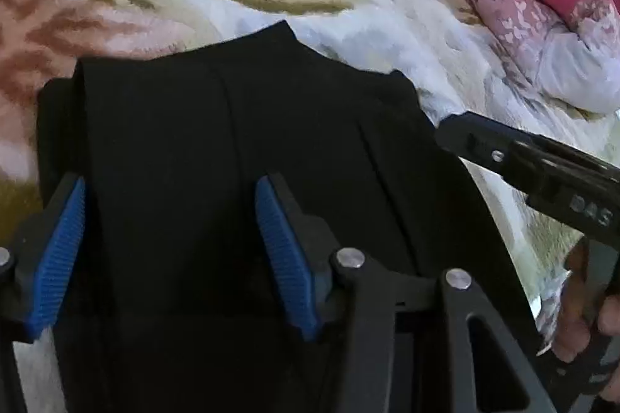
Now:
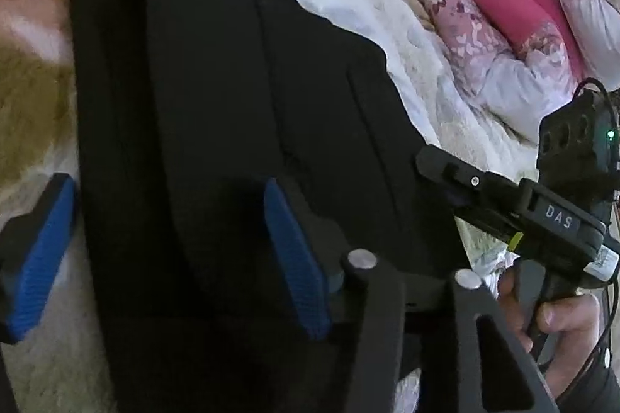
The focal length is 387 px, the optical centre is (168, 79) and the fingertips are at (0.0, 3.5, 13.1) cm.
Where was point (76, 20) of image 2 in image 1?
[41, 132]
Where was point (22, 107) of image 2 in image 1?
out of view
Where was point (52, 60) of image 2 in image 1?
[21, 179]
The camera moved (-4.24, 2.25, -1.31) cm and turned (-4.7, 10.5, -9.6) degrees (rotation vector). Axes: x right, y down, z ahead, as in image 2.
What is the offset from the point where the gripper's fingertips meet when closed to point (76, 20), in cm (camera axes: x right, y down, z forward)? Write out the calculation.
Match in image 1: (41, 132)
Lens distortion: small
Without the rotation = (41, 132) rotated by (4.7, -10.5, 9.6) degrees = (-47, 73)
Shift in x = -47 - 76 = -123 px
Pixels from centre = -47 - 168 = -215 px
Depth = (focal length × move right - pixels from centre × move ahead) / shift = (387 × (-4.24) - (-215) × (-1.31)) / (-123) = (-1640.88 - 281.65) / (-123) = -1922.53 / (-123) = 15.6 cm
Right of the camera ≈ -3.8 cm
Down from the camera ≈ -2.5 cm
Offset = (right, down, depth) - fingertips = (-3.8, -2.5, 15.6) - (0.0, 3.5, 13.1) = (-3.8, -6.0, 2.5) cm
Would the fingertips close on that exact spot? no
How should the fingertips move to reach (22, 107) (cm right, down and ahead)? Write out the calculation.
Match in image 1: out of view, so can't triangulate
Depth ≈ 12.6 cm
Right of the camera ≈ -5.0 cm
Down from the camera ≈ 1.0 cm
Offset = (right, down, depth) - fingertips = (-5.0, 1.0, 12.6) - (0.0, 3.5, 13.1) = (-5.0, -2.5, -0.5) cm
Would the fingertips close on that exact spot? no
